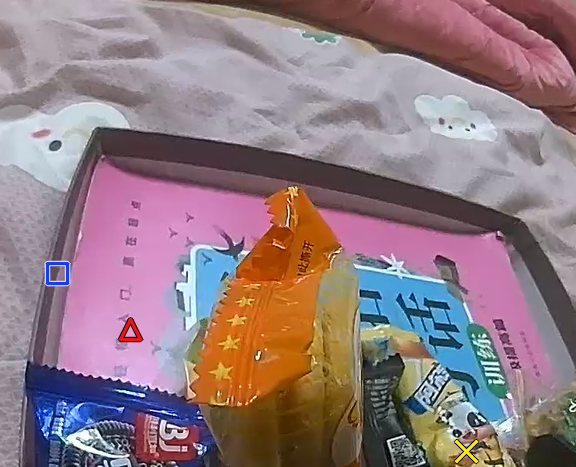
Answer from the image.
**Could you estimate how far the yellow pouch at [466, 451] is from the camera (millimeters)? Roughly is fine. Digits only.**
150

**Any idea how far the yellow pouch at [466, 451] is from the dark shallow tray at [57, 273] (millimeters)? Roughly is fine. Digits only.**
171

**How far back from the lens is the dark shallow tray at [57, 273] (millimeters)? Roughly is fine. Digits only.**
177

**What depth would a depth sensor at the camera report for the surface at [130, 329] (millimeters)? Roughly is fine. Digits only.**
192

